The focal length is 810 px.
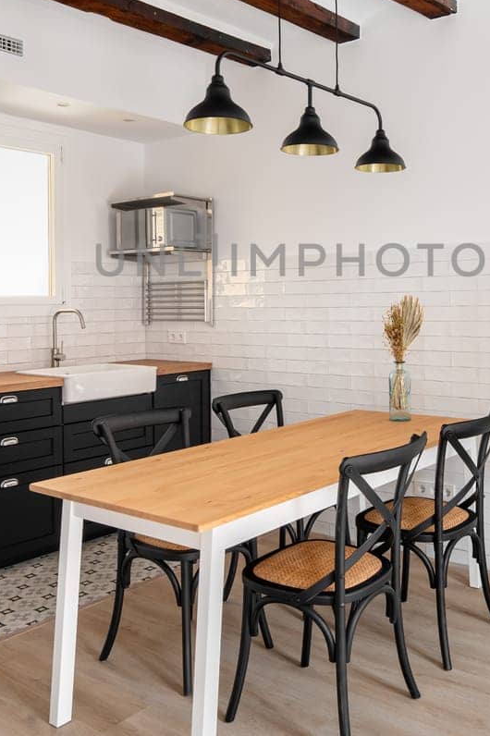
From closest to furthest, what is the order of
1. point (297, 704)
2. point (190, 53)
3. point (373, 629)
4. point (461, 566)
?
point (297, 704)
point (373, 629)
point (461, 566)
point (190, 53)

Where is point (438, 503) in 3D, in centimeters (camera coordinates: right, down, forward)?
(74, 50, 313)

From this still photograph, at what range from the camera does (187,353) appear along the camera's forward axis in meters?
5.42

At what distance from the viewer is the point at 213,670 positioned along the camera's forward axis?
2.34 m

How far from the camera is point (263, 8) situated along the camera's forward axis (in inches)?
152

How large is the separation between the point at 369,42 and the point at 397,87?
1.08 feet

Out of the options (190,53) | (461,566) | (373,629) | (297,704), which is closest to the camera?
(297,704)

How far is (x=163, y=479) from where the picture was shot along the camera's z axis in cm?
276

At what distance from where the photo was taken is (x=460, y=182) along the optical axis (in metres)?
4.02

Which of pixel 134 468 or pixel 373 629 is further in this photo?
pixel 373 629

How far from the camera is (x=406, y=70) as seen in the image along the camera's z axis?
4.16 metres

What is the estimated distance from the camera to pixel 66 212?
5177 millimetres

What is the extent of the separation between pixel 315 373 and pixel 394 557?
203cm

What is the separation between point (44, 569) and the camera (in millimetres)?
4338

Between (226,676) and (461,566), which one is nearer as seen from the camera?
(226,676)

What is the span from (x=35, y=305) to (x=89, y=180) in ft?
2.98

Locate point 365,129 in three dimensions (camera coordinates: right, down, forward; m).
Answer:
(0.68, -1.34, 4.39)

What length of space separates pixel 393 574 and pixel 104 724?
104 cm

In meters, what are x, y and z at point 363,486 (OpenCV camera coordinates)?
(0.36, 0.35, 2.50)

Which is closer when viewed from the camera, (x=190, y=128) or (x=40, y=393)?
(x=190, y=128)

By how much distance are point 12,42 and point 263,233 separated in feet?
5.81

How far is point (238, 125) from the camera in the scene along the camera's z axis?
2949 millimetres

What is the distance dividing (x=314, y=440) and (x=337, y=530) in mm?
963
